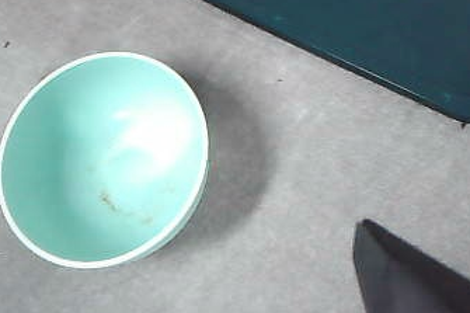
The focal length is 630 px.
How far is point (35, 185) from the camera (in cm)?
38.3
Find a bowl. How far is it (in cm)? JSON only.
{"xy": [104, 148], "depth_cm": 39.6}
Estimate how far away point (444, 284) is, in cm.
9.4
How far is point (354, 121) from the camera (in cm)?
36.1
